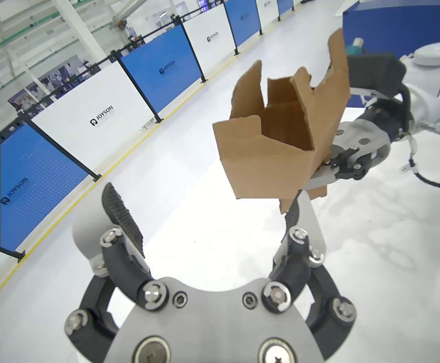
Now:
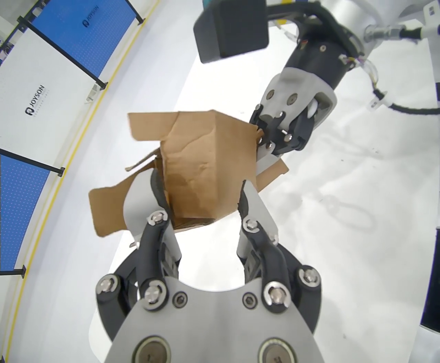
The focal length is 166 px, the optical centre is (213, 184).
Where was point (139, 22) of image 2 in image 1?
[202, 81]
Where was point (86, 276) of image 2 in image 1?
[78, 282]
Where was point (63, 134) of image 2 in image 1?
[112, 148]
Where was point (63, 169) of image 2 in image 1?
[100, 176]
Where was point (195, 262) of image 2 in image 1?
[213, 284]
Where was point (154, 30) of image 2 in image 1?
[212, 89]
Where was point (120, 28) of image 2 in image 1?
[187, 82]
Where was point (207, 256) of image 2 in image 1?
[226, 281]
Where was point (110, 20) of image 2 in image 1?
[181, 74]
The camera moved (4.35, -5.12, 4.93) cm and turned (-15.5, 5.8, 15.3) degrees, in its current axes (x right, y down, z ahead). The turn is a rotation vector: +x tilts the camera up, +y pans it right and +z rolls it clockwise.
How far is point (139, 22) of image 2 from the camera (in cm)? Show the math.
Match in image 1: (202, 81)
Lens distortion: too large to triangulate
Depth by eye ≈ 251.5 cm
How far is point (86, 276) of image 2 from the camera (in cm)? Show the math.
Match in image 1: (78, 282)
Lens distortion: too large to triangulate
Depth by eye ≈ 137.0 cm
